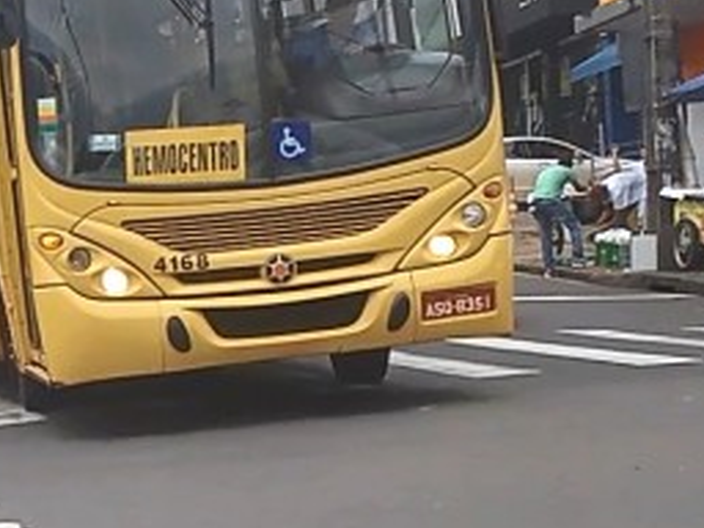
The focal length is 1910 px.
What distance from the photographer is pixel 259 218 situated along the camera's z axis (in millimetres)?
11217

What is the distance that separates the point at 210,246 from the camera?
36.9 ft

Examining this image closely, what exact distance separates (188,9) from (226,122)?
2.37 feet

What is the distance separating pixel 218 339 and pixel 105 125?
4.70 ft

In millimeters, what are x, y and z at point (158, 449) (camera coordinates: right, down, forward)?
(-1125, 1078, 11083)

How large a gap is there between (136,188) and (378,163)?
56.9 inches

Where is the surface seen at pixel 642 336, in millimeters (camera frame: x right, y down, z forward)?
(2479, 621, 16697)

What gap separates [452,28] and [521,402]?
2.35 metres

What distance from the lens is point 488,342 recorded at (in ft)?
55.0

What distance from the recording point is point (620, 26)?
32215 millimetres

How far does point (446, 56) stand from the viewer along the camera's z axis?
1159cm

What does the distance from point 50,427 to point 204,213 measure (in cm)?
248

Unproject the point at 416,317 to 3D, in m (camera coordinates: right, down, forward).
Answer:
(0.38, 0.32, 11.57)

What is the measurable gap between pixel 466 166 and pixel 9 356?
387 cm

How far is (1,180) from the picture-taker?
472 inches

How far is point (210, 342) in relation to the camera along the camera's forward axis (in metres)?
11.3

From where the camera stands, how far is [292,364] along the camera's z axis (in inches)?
620

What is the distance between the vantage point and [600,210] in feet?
98.4
